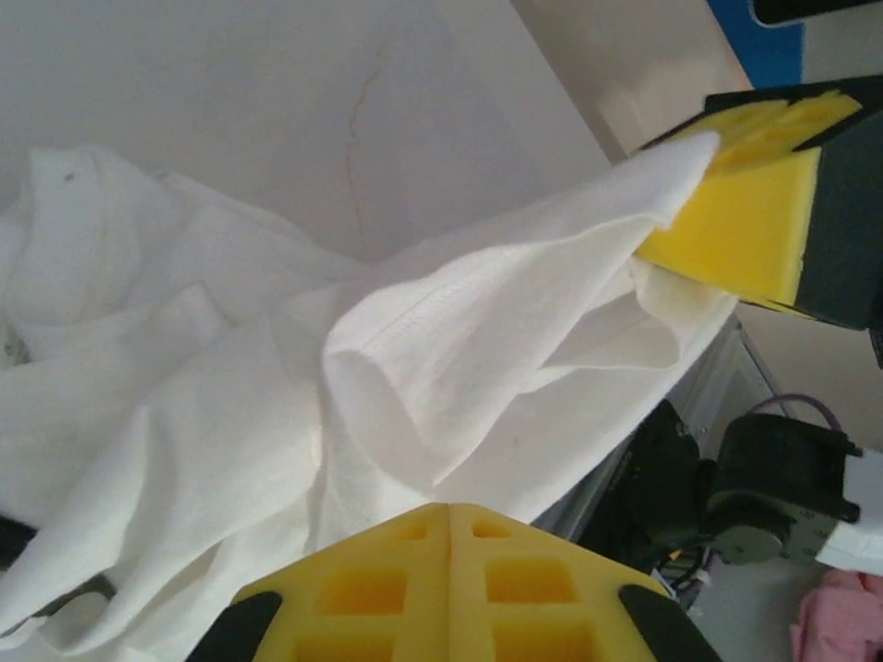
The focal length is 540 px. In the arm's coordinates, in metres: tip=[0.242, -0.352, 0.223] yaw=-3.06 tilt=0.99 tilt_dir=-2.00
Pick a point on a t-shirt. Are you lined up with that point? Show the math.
T-shirt: at (414, 373)
Spot straight below the gripper: (256, 536)
Offset right in the picture: about 0.017 m
Offset up in the picture: about 0.041 m
Picture right, in the arm's axes = (cos(yaw), sin(yaw)) = (cos(-3.06), sin(-3.06)) = (-0.997, -0.082)
Picture up, in the arm's axes = (-sin(yaw), cos(yaw)) = (0.082, -0.997)
Move = offset right * picture right + offset up * picture up = 0.017 * (-0.997, -0.082) + 0.041 * (0.082, -0.997) = (-0.014, -0.042) m
Goal = tip + move = (0.242, -0.352) + (-0.014, -0.042) = (0.228, -0.394) m
Length of the move = sqrt((-0.014)^2 + (-0.042)^2) = 0.044 m
Lined up (within 0.02 m)? 0.044 >= 0.02, so no
